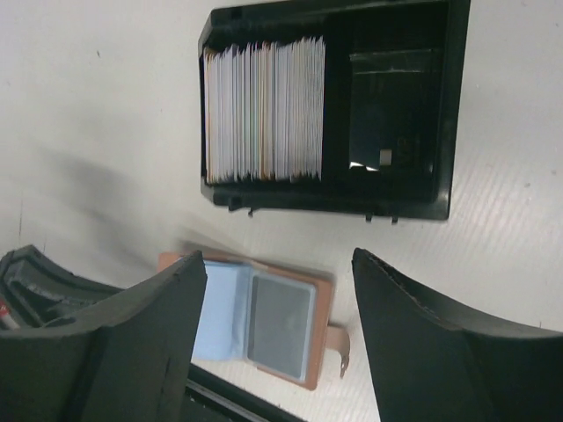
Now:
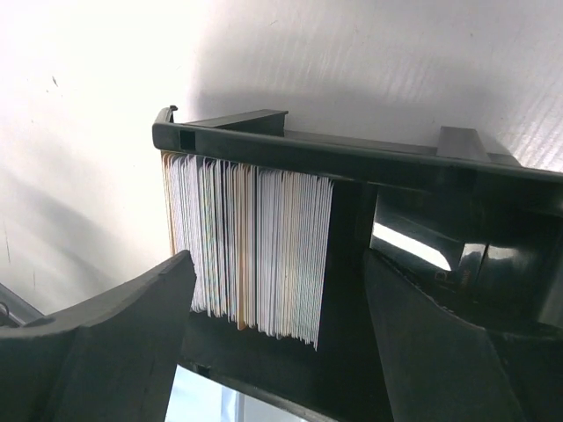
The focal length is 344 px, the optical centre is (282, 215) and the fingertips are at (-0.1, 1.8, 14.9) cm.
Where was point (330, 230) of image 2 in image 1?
[325, 74]
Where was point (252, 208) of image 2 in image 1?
[272, 77]
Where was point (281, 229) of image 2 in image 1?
[291, 86]
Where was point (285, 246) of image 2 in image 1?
[295, 99]
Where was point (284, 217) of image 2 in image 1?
[294, 77]
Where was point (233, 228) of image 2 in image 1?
[257, 97]
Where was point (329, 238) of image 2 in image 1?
[325, 81]
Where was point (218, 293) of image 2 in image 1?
[244, 153]
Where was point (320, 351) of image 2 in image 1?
[325, 175]
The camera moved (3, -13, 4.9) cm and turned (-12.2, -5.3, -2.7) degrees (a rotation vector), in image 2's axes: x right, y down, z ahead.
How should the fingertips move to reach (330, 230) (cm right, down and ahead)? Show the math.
Match in image 1: (325, 74)
Lens distortion: small
Without the rotation = (325, 74) rotated by (12.2, 5.3, 2.7) degrees = (375, -22)
Parallax in y = -22 - 230 = -252 px
Pixels from centre = -22 - 215 = -237 px
Depth = (focal length × move down - pixels from centre × move ahead) / parallax = (344 × (-13) - (-237) × 4.9) / (-252) = (-4472 - (-1161.3)) / (-252) = -3310.7 / (-252) = 13.1 cm
Right of the camera = (x - centre x) × depth / focal length = (330 - 282) × 13.1 / 344 = 1.8 cm
Down from the camera = (y - centre y) × depth / focal length = (230 - 215) × 13.1 / 344 = 0.6 cm
Offset = (right, down, depth) - fingertips = (1.8, 0.6, 13.1) - (-0.1, 1.8, 14.9) = (1.9, -1.2, -1.8) cm
Would closing now pinch that exact spot? no
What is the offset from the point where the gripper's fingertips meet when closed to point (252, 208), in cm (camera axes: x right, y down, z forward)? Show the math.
Match in image 1: (272, 77)
Lens distortion: small
Without the rotation = (272, 77) rotated by (12.2, 5.3, 2.7) degrees = (314, -18)
Parallax in y = -18 - 208 = -226 px
Pixels from centre = -18 - 215 = -233 px
Depth = (focal length × move down - pixels from centre × move ahead) / parallax = (344 × (-13) - (-233) × 4.9) / (-226) = (-4472 - (-1141.7)) / (-226) = -3330.3 / (-226) = 14.7 cm
Right of the camera = (x - centre x) × depth / focal length = (252 - 282) × 14.7 / 344 = -1.3 cm
Down from the camera = (y - centre y) × depth / focal length = (208 - 215) × 14.7 / 344 = -0.3 cm
Offset = (right, down, depth) - fingertips = (-1.3, -0.3, 14.7) - (-0.1, 1.8, 14.9) = (-1.2, -2.1, -0.2) cm
Would closing now pinch that exact spot? maybe
